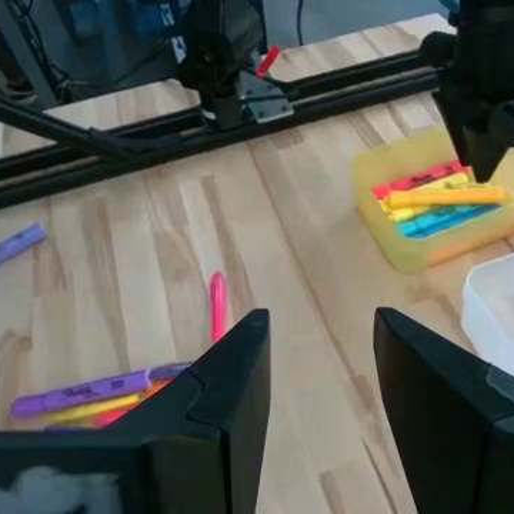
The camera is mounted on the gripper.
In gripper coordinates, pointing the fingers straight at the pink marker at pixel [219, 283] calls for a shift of 8.0 cm to the left and 13.8 cm down.
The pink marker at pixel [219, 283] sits 37.1 cm from the gripper's fingertips.
